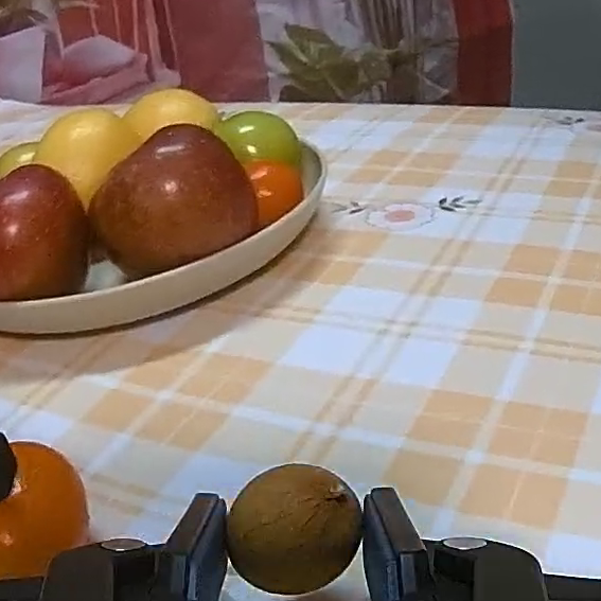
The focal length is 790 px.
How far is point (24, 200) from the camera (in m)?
0.276
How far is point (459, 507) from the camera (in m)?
0.197
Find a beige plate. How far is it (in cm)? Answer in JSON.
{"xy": [127, 302], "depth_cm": 27.9}
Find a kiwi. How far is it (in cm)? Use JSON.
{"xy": [292, 532], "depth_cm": 13.4}
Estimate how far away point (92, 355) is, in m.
0.290
